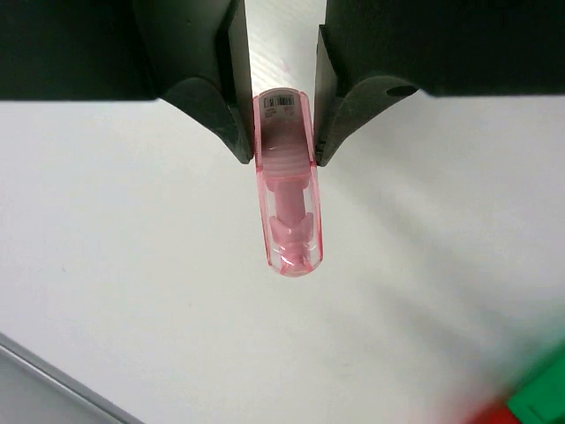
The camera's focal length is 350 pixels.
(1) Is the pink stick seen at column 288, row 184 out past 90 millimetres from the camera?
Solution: Yes
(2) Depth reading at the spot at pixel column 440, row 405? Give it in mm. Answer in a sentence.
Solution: Seen from the camera, the spot at pixel column 440, row 405 lies at a depth of 367 millimetres.
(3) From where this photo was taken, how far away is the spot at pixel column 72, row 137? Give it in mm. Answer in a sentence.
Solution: In camera coordinates, the spot at pixel column 72, row 137 has a depth of 324 millimetres.
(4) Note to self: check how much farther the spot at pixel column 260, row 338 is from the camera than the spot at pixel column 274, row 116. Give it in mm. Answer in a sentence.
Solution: From the camera, the spot at pixel column 260, row 338 is more distant than the spot at pixel column 274, row 116 by 231 millimetres.
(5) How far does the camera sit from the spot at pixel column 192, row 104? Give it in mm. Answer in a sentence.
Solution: The distance from the camera to the spot at pixel column 192, row 104 is 84 millimetres.
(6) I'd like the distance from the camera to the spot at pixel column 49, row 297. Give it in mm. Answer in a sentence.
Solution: The estimated depth of the spot at pixel column 49, row 297 from the camera is 385 millimetres.
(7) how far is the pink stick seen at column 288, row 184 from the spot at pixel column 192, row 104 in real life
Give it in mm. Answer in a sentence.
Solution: The distance of the spot at pixel column 192, row 104 from the pink stick seen at column 288, row 184 is about 54 millimetres.
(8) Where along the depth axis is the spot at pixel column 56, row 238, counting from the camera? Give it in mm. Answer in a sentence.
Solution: From the viewpoint of this photo, the spot at pixel column 56, row 238 is 360 millimetres away.
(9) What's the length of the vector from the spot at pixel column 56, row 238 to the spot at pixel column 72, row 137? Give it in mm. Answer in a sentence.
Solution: The spot at pixel column 56, row 238 and the spot at pixel column 72, row 137 are 112 millimetres apart.
